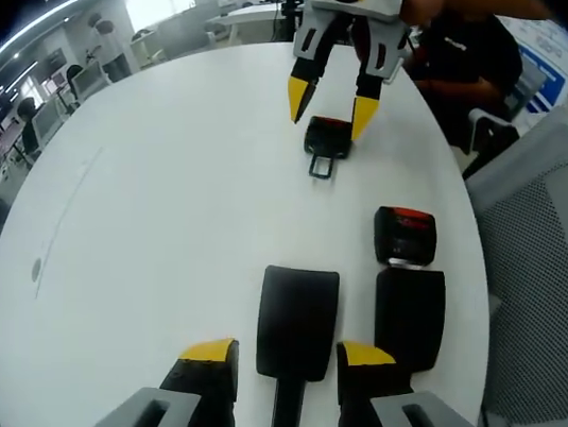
> I'm checking: the spot at pixel (233,359) further than 200 mm from the camera? Answer yes or no.
No.
> is the spot at pixel (213,246) further away than 80 mm from cam
Answer yes or no.
Yes.
> Range to the spot at pixel (134,150)? Measure in millimeters. Use a full sentence.
Relative to the camera, the spot at pixel (134,150) sits at a depth of 262 mm.
> What is the true 3D distance from the spot at pixel (364,299) to the spot at pixel (210,279)? Measure in millimeters. Use a full sentence.
Taking depth into account, the spot at pixel (364,299) and the spot at pixel (210,279) are 121 mm apart.
> Is the spot at pixel (412,194) or is the spot at pixel (175,279) the farther one from the camera? Use a full sentence.
Depth comparison of the spot at pixel (412,194) and the spot at pixel (175,279): the farther is the spot at pixel (412,194).
> The spot at pixel (134,150) and the spot at pixel (233,359): distance? Measure in millimeters. Use a full sentence.
The segment joining the spot at pixel (134,150) and the spot at pixel (233,359) has a length of 306 mm.
> What's the depth of the spot at pixel (210,279) in this frame? Measure in millimeters. Answer in a sentence.
The camera's distance to the spot at pixel (210,279) comes out to 167 mm.
